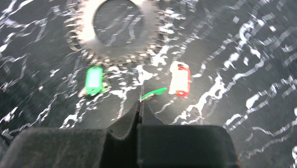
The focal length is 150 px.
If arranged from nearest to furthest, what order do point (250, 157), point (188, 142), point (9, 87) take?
point (188, 142) → point (250, 157) → point (9, 87)

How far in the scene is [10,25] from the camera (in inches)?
10.12

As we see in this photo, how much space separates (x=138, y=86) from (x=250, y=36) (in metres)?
0.196

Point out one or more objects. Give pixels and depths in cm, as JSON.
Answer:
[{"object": "green key", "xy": [154, 93], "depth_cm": 24.2}]

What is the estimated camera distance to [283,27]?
23.9 centimetres

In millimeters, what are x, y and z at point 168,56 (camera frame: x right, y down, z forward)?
(31, -46, 244)

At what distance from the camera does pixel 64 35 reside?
25.2cm

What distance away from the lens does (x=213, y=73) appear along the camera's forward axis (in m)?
0.240

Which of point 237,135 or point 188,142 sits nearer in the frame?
point 188,142

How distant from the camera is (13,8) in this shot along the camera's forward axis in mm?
258

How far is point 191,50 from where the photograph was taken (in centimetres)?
24.3

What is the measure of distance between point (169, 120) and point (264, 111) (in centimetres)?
14.8

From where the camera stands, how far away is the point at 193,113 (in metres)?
0.238

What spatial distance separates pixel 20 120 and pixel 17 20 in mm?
171

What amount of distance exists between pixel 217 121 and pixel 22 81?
32.5 centimetres

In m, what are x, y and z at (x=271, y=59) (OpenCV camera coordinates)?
(0.194, -0.042, 0.238)

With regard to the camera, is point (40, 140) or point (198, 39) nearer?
point (40, 140)

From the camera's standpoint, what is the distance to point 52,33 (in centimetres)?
25.3
